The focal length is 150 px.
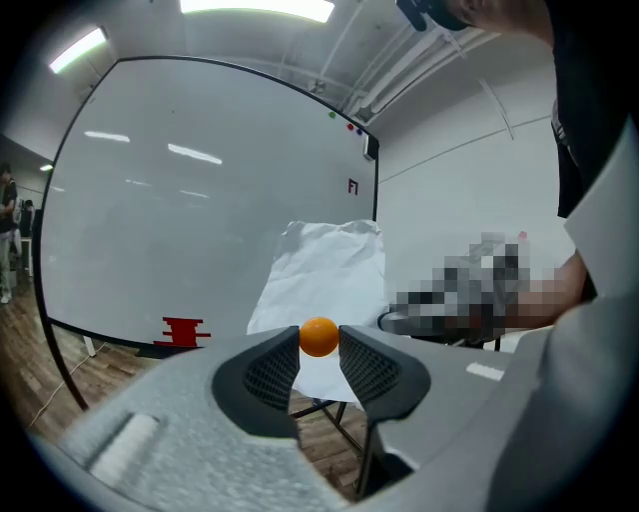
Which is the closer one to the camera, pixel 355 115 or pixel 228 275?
pixel 228 275

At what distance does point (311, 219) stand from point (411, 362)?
0.445 metres

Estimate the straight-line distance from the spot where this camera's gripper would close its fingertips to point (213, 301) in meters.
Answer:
0.364

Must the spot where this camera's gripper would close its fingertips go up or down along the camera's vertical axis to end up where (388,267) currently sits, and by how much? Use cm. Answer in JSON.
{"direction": "down", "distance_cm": 8.4}

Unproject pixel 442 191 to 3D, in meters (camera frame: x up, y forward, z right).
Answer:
(0.553, 1.048, 1.082)

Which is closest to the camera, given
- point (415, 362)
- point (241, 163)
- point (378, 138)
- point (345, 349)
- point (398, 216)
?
point (415, 362)

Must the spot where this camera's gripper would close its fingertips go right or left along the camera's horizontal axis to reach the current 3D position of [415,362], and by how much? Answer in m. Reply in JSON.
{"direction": "right", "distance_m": 0.032}

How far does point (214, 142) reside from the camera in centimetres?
29.6

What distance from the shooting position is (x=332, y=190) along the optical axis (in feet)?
1.658

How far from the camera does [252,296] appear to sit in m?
0.386

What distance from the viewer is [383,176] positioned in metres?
1.641

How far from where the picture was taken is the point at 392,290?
142.7cm

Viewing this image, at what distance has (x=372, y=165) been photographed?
61.4cm

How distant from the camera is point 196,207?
0.298m

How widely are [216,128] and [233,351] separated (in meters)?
0.514

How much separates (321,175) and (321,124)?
219mm

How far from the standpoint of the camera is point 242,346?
68mm

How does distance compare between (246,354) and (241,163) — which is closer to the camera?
(246,354)

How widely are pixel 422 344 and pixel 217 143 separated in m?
0.530

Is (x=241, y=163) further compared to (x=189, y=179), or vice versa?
(x=241, y=163)

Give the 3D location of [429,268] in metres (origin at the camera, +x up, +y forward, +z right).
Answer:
(-0.121, 1.131, 0.954)

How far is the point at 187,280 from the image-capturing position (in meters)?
0.297

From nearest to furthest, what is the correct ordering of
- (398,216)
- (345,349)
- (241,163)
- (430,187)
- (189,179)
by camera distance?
(345,349)
(189,179)
(241,163)
(430,187)
(398,216)

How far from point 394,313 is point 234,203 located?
412mm

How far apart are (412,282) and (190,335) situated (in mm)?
1544

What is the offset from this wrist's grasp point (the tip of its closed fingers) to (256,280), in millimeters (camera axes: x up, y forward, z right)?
(-18, 279, -180)

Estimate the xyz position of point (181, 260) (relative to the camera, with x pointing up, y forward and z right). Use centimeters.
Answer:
(-1.5, 28.8, -33.2)
